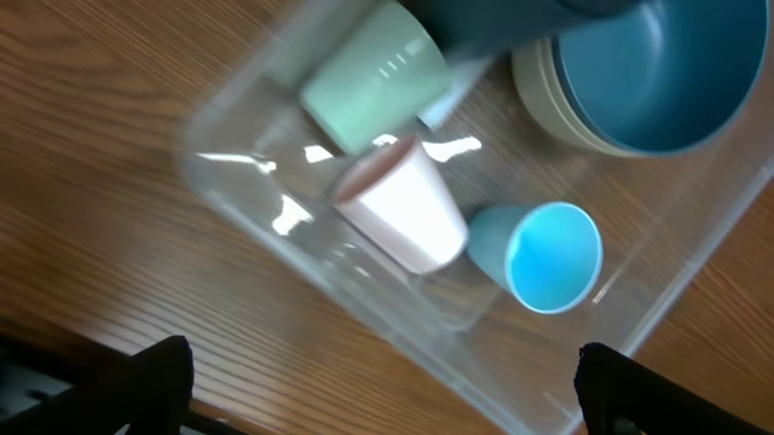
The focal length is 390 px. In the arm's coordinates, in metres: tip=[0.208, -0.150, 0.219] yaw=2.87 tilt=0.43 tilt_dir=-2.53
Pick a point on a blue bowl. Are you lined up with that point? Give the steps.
Blue bowl: at (659, 67)
Where the gripper would land: (307, 223)
Gap right in the picture ≈ 0.293 m
Gap up in the picture ≈ 0.134 m
Picture right, in the arm's axes = (cos(yaw), sin(yaw)) = (cos(2.87), sin(2.87)) = (-0.963, 0.268)
Picture up, in the arm's axes = (-sin(yaw), cos(yaw)) = (-0.268, -0.963)
Move = gap right × picture right + gap up × picture up = 0.293 × (-0.963, 0.268) + 0.134 × (-0.268, -0.963) = (-0.318, -0.051) m
Target = tip + move = (0.208, -0.150) + (-0.318, -0.051) = (-0.110, -0.201) m
Distance to move = √((-0.318)² + (-0.051)²) = 0.322 m
Lined up (within 0.02 m)? 0.322 ≥ 0.02, so no
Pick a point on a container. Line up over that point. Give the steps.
Container: at (665, 204)
Where the gripper would land: (307, 223)
Gap right in the picture ≈ 0.366 m
Gap up in the picture ≈ 0.012 m
Picture right, in the arm's axes = (cos(yaw), sin(yaw)) = (cos(2.87), sin(2.87)) = (-0.963, 0.268)
Picture up, in the arm's axes = (-sin(yaw), cos(yaw)) = (-0.268, -0.963)
Move = gap right × picture right + gap up × picture up = 0.366 × (-0.963, 0.268) + 0.012 × (-0.268, -0.963) = (-0.356, 0.087) m
Target = tip + move = (0.208, -0.150) + (-0.356, 0.087) = (-0.148, -0.063) m
Distance to move = √((-0.356)² + 0.087²) = 0.366 m
Lined up before moving (within 0.02 m)? 0.366 ≥ 0.02, so no
